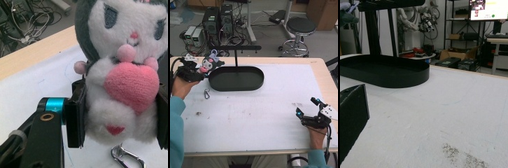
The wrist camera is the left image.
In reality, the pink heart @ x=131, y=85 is 2.1 centimeters wide.
